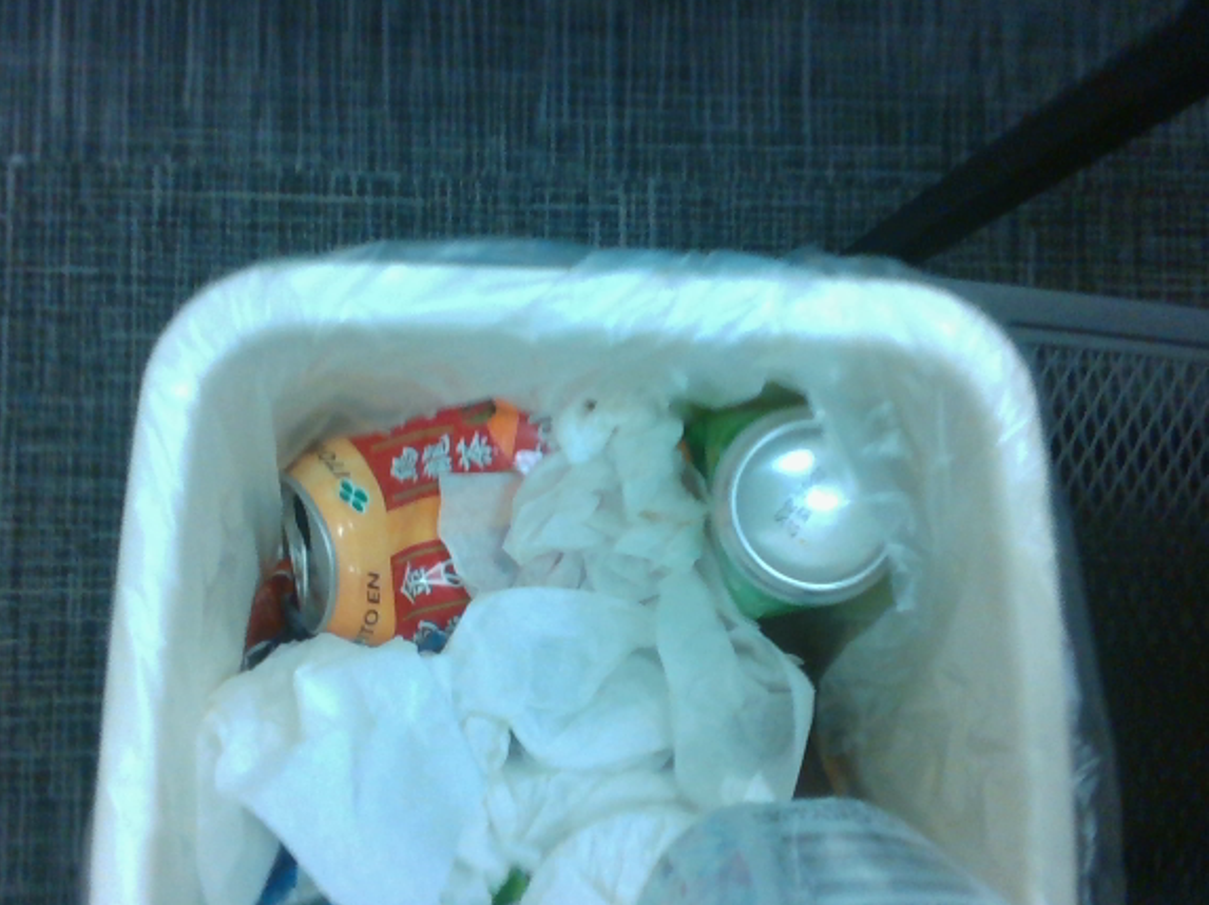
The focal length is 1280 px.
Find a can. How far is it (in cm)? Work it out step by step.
Location: (798, 538)
Endpoints: (741, 432), (827, 603)
Size in pixels = √((827 − 741)² + (603 − 432)²) = 191 px
Physical size ≈ 5.6 cm
Depth = focal length × physical size / size in pixels = 1280 × 5.6 / 191 = 37.5 cm
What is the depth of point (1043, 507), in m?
0.316
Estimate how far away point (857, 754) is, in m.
0.425
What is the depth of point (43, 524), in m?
0.691
